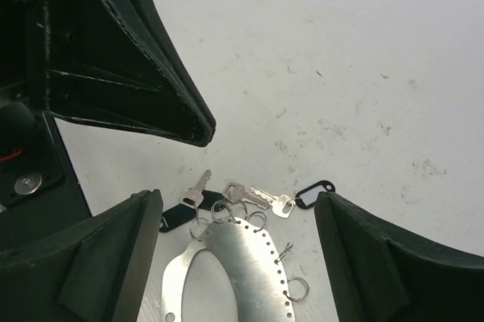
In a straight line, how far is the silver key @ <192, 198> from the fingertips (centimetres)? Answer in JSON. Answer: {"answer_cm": 20.3}
